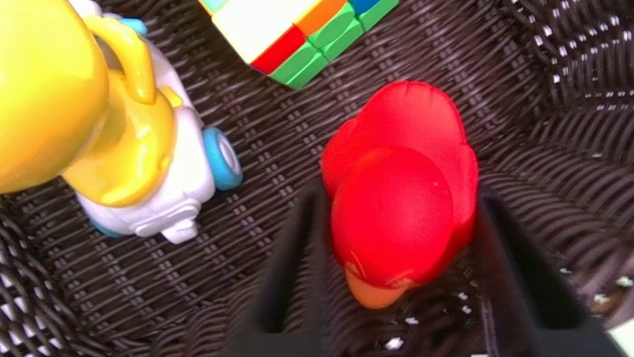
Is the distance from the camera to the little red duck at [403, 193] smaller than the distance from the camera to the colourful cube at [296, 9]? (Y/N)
Y
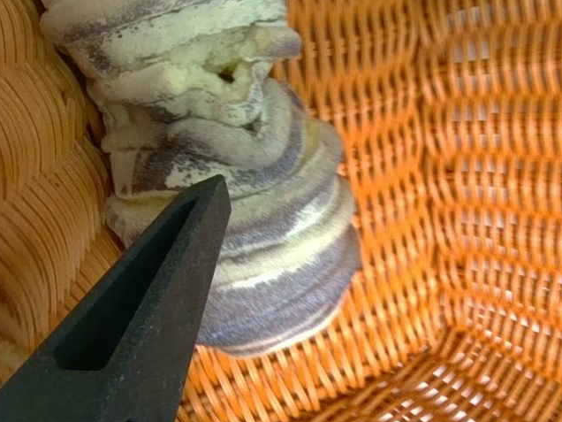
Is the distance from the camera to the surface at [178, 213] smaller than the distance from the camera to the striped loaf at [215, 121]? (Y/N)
Y
